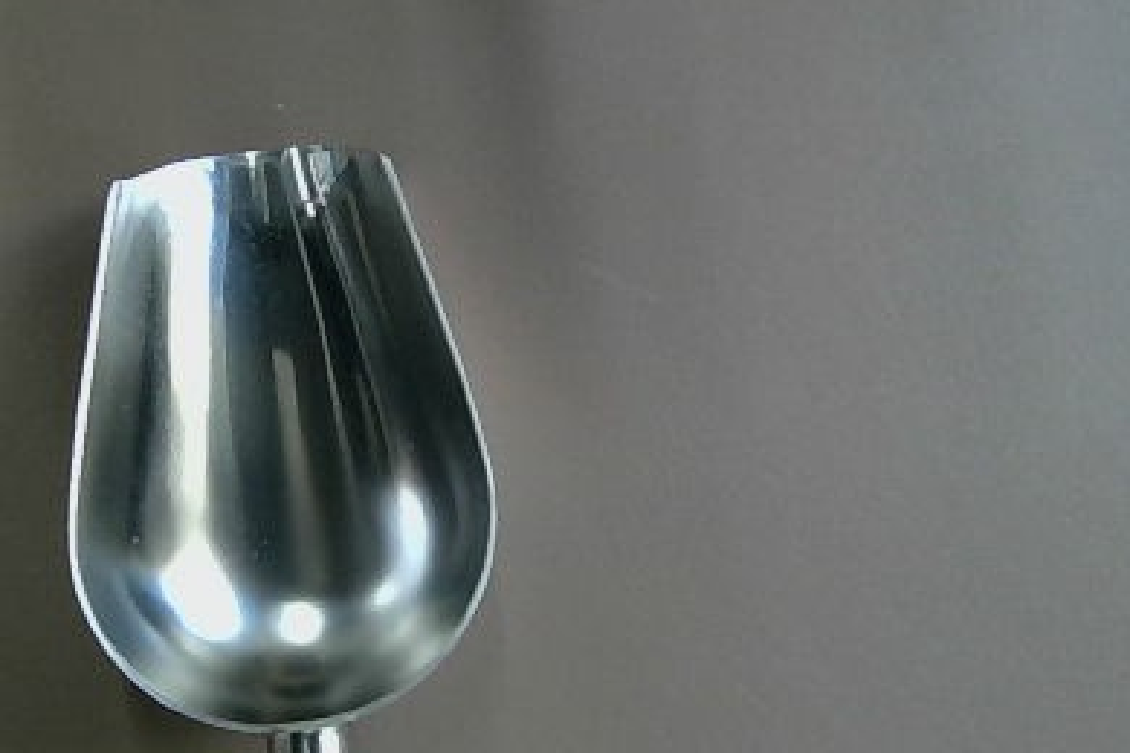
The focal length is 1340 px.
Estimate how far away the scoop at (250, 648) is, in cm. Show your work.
Real size ≈ 7.7 cm
Endpoints: (95, 631), (432, 668)
Apparent size = √((432 - 95)² + (668 - 631)²) = 339 px
Depth = focal length · real size / apparent size = 1340 · 7.7 / 339 = 30.4 cm
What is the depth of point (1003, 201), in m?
0.34
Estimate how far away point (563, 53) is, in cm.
34.6
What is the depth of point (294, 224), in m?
0.32
